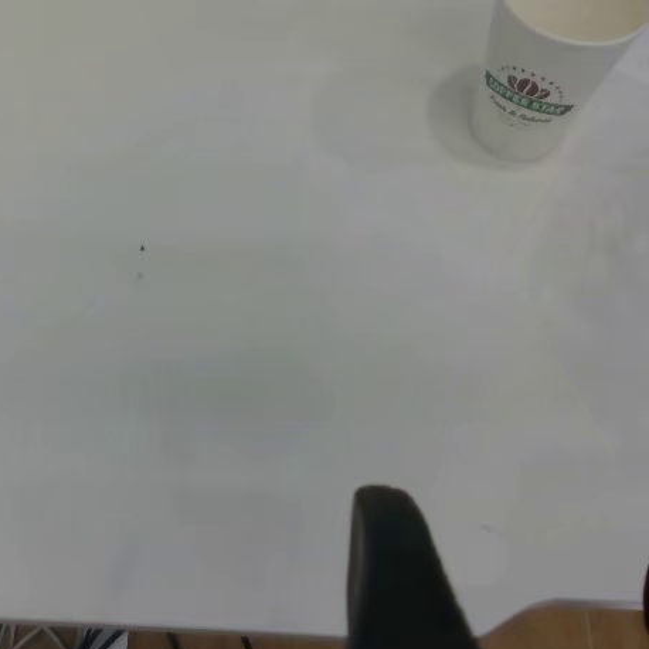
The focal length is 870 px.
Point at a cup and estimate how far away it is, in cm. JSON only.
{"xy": [540, 77], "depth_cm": 51.1}
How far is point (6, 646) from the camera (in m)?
1.42
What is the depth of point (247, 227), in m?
0.57
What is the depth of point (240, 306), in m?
0.55
